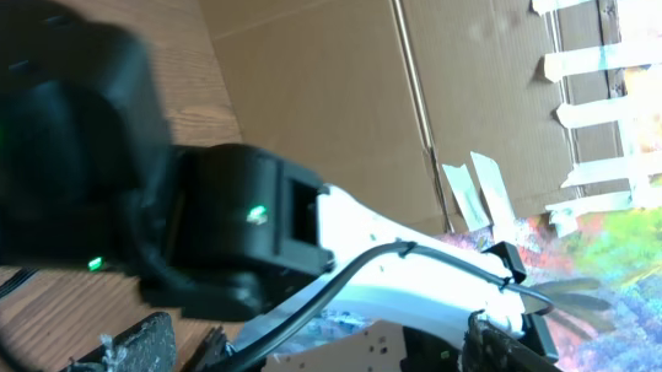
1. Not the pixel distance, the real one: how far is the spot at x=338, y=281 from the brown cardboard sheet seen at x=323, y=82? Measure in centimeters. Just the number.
80.8
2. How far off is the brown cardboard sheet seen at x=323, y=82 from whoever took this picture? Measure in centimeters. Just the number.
95.6
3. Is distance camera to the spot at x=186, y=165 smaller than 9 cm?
no
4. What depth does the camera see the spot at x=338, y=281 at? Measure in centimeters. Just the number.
20.4
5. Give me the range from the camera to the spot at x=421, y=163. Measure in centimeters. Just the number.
97.3
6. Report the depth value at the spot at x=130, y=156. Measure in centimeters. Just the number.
14.2
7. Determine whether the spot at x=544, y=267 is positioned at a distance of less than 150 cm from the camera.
yes
